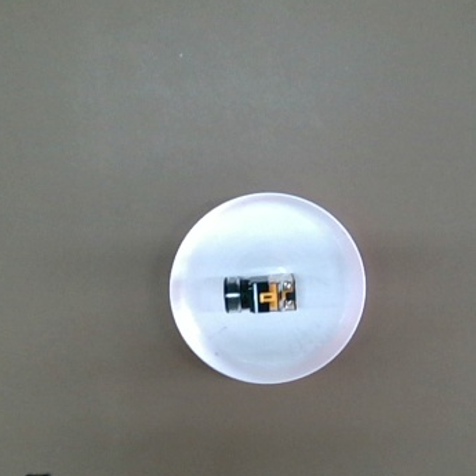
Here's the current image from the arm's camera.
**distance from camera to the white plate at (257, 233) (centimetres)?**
50.4 cm

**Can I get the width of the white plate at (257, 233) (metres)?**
0.185 m

